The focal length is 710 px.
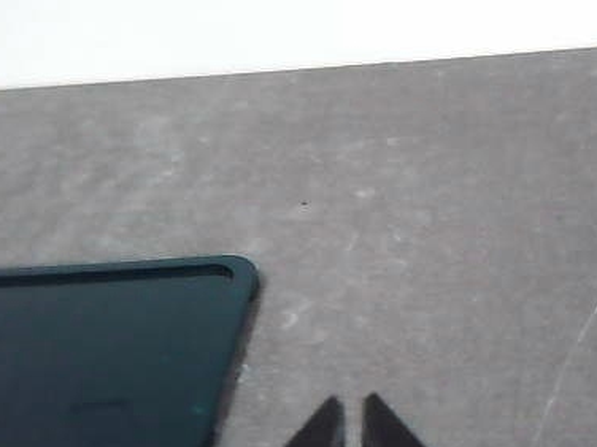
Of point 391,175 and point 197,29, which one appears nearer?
point 391,175

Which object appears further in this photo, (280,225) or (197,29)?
(197,29)

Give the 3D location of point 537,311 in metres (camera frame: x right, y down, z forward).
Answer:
(0.116, 0.043, 0.339)

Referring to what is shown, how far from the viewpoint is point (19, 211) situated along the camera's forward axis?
511 mm

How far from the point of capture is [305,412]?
300 mm

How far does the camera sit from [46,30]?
29.62 inches

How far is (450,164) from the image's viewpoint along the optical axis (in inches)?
19.46

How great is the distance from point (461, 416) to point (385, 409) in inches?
7.35

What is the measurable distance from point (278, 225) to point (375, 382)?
0.160 meters

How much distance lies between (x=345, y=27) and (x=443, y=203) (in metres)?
0.316

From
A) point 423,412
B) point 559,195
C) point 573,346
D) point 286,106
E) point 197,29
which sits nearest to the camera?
point 423,412

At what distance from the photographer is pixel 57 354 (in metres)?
0.354

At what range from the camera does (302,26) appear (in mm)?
710

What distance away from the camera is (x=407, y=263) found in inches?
15.39

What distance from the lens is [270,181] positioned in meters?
0.506

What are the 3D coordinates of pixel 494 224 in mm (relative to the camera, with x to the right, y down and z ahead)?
(116, 0, 417)

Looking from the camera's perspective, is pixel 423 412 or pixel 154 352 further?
pixel 154 352

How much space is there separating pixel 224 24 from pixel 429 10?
0.201 m

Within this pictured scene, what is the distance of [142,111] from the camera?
2.183 feet

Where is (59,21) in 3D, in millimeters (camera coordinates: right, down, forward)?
(-238, -202, 746)

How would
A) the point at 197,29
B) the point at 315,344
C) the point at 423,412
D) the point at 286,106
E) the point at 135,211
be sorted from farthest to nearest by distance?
the point at 197,29
the point at 286,106
the point at 135,211
the point at 315,344
the point at 423,412

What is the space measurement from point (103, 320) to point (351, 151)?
0.236m

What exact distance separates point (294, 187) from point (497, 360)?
8.59 inches
